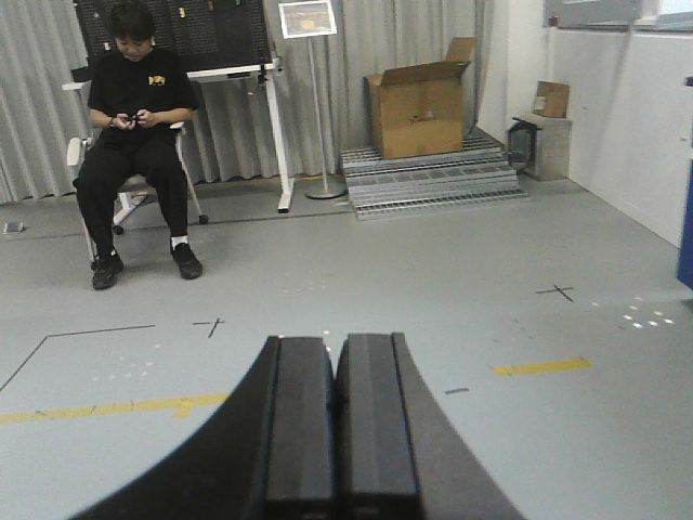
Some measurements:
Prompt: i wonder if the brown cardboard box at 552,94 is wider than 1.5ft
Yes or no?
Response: no

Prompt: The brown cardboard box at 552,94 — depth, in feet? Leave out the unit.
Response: 10.5

